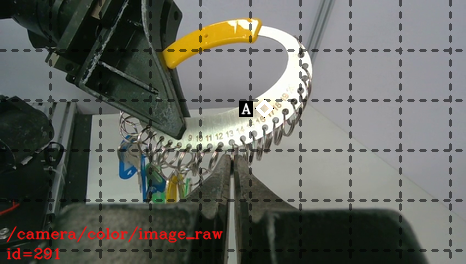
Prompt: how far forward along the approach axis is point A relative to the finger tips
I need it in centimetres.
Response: 2.6 centimetres

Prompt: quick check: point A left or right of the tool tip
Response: right

